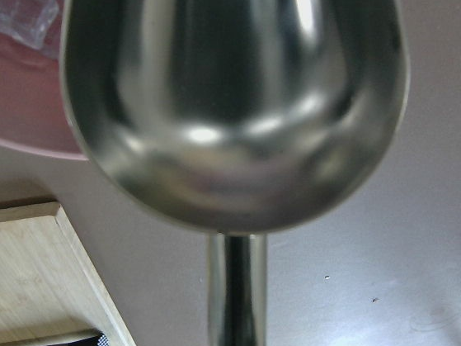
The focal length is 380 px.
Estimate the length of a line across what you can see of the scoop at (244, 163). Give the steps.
Actual size ≈ 8.1 cm
Opposite edges: (96, 163), (377, 163)
Size in pixels = 377 − 96 = 281 px
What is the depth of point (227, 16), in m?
0.127
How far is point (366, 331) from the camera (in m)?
0.451
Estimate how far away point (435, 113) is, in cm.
27.0
